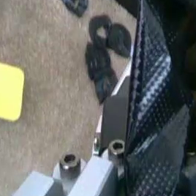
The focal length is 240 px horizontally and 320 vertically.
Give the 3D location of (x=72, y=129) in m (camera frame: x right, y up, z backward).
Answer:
(-0.049, -0.046, -0.475)

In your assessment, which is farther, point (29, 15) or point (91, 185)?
point (29, 15)

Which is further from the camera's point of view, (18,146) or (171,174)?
(18,146)

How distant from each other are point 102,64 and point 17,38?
178 millimetres

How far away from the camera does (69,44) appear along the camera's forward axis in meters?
0.500

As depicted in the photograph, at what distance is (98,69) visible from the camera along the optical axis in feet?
1.711

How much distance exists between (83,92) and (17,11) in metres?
0.173

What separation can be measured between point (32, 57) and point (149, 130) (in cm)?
40.8

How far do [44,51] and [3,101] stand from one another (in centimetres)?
11.3

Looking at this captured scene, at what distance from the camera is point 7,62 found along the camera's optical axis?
1.439 feet

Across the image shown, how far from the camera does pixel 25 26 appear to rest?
1.518 feet

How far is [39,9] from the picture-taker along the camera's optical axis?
0.479 metres

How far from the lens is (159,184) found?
8.3 centimetres

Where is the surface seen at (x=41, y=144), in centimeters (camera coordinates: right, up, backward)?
(-10.0, -6.4, -44.4)

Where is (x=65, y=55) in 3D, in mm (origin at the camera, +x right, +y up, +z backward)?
(-65, 66, -493)

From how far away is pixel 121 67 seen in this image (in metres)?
0.549

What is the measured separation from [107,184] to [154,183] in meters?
0.017

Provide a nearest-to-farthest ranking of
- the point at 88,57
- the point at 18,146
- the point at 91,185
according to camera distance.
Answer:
the point at 91,185, the point at 18,146, the point at 88,57

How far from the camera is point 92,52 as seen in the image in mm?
522

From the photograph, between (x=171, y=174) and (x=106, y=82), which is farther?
(x=106, y=82)

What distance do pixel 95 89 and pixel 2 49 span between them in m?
0.189

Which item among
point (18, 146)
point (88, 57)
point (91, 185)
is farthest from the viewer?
point (88, 57)

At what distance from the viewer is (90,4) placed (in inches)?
21.01
